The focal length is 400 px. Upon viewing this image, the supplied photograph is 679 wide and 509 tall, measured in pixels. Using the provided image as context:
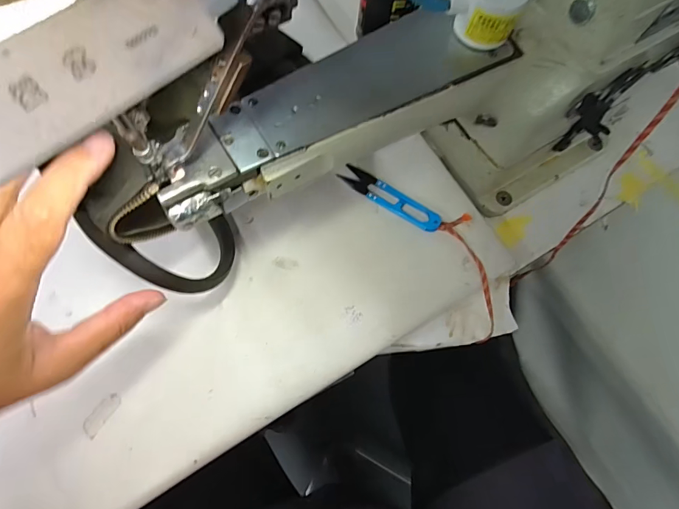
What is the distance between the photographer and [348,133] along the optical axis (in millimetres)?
237

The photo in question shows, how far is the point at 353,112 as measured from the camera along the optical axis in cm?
23.6

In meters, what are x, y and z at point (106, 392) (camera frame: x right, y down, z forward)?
(-0.175, 0.103, 0.302)

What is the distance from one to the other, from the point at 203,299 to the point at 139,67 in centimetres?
25.1

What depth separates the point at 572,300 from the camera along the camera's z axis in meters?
0.588

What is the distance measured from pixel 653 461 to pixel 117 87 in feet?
2.542

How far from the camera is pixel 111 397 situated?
30.2 cm

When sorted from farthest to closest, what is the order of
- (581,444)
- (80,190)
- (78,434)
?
(581,444), (78,434), (80,190)

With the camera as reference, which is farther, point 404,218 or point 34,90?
point 404,218

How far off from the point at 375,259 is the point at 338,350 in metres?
0.083

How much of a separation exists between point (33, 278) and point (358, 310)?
218 mm

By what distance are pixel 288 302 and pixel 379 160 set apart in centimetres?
15.8

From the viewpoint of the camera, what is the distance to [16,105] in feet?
0.294

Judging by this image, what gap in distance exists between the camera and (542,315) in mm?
648

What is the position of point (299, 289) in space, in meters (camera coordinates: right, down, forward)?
(-0.033, 0.029, 0.338)

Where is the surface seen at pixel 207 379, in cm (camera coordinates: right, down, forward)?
(-10.1, 9.5, 30.9)

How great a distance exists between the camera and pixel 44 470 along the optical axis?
0.286 m

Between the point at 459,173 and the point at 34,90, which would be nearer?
the point at 34,90

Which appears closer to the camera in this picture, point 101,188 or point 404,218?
point 101,188

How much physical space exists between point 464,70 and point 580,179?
23.2 cm

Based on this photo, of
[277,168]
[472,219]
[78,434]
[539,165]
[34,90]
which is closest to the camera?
[34,90]

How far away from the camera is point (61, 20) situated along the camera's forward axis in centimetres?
9.0

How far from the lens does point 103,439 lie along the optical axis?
29.4cm
